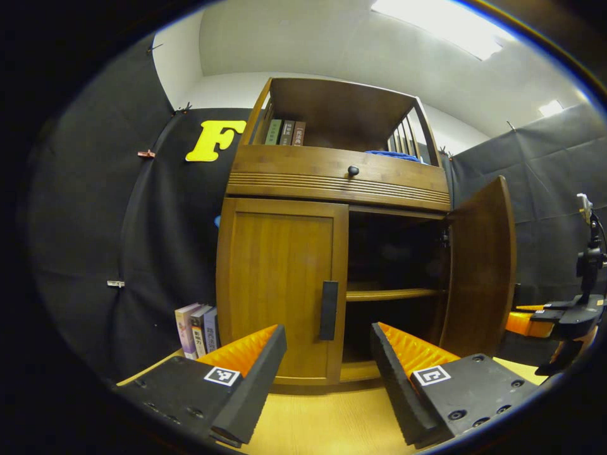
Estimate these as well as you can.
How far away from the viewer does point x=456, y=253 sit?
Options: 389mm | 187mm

389mm

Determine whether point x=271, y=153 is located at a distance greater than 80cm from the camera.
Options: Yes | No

No

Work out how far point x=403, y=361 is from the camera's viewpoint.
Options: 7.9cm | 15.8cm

7.9cm

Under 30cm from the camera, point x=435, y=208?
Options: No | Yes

No

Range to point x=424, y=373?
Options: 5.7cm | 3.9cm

5.7cm

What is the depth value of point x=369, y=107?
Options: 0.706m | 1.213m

0.706m

